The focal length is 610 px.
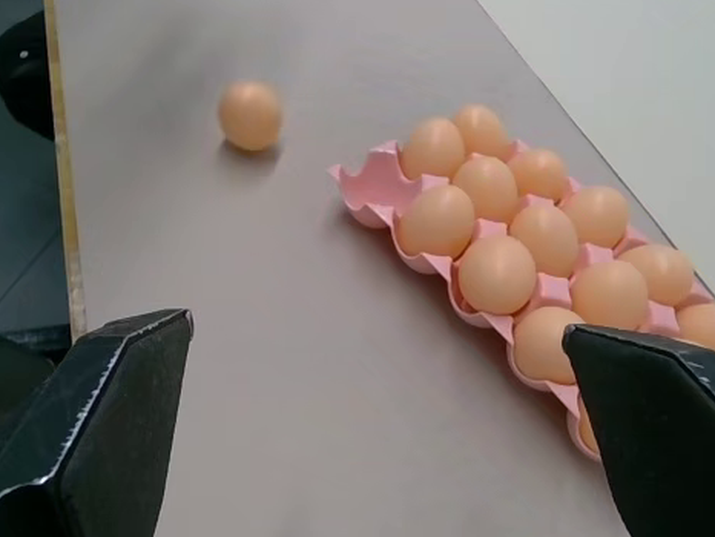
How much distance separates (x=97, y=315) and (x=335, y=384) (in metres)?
0.12

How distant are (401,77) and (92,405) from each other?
0.46m

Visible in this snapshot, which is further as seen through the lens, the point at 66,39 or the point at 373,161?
the point at 66,39

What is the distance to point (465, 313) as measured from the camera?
31.3cm

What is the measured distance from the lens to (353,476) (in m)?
0.26

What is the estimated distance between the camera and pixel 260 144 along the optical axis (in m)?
0.38

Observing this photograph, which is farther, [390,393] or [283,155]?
[283,155]

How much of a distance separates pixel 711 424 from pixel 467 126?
1.132ft

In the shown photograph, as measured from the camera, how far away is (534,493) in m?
0.28

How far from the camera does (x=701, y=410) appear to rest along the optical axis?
69mm

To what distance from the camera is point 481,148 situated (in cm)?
39.2

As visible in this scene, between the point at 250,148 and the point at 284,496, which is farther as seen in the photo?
the point at 250,148

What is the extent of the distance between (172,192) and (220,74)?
0.13m

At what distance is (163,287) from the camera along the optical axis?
12.17 inches

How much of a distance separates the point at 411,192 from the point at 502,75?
0.714 feet

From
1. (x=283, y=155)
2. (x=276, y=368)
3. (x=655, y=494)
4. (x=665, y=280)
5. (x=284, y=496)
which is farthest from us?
(x=283, y=155)

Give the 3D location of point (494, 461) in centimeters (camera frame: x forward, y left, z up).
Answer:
(28.2, -6.4, -9.0)

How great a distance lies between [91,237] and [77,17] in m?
0.24

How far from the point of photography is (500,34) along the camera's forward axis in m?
0.57

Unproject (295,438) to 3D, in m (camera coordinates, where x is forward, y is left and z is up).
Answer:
(0.267, 0.028, -0.076)

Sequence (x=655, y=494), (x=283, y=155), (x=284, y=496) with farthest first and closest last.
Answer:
(x=283, y=155), (x=284, y=496), (x=655, y=494)

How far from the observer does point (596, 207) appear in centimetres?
36.2

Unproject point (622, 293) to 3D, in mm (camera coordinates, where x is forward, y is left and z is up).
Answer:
(316, -137, -13)
